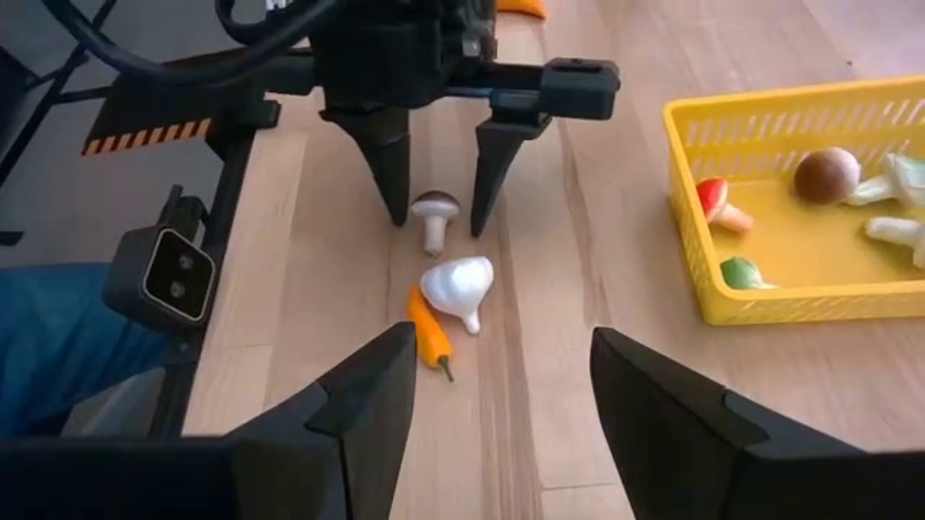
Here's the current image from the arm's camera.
Input: How much lateral travel brings the tool tip in line with the yellow basket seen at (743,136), in centimetres? Answer in JSON. Count right as positive.
Output: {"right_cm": 13.7}
Input: From the jaws, how far left or right is the orange pepper seen at (435,348), in centimetres? Answer in JSON. Count right as positive.
Output: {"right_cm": -2.5}
Input: Say how far the tool tip is from the red-capped mushroom seen at (720,214). I need it in centimetres. Answer in JSON.
Output: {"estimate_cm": 18.9}
Input: If the hand keeps moving straight where it points, how far until the fingertips are level with the orange pepper seen at (435,348), in centimetres? Answer in JSON.
Output: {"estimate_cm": 11.1}
Input: Estimate depth: the yellow basket. I need it in centimetres. Answer in JSON.
Output: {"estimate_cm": 24.8}
